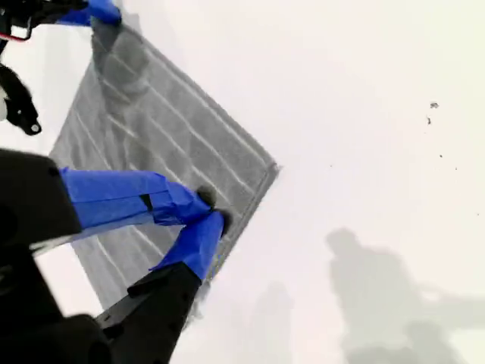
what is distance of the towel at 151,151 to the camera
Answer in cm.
34.9

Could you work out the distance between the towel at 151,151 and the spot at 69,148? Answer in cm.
18.8

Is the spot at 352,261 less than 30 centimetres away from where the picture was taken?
yes

